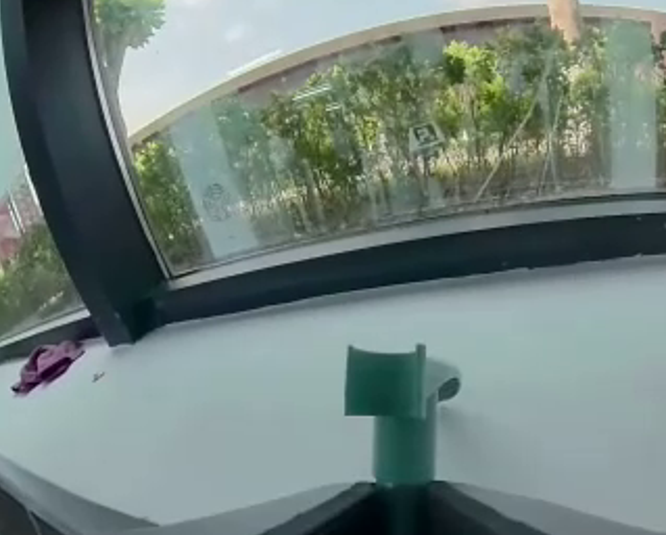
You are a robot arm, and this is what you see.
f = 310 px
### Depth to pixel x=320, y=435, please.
Depth: 0.188 m.

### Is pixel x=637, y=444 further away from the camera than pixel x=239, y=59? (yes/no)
No.

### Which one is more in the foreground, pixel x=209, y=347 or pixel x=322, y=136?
Pixel x=209, y=347, I think.

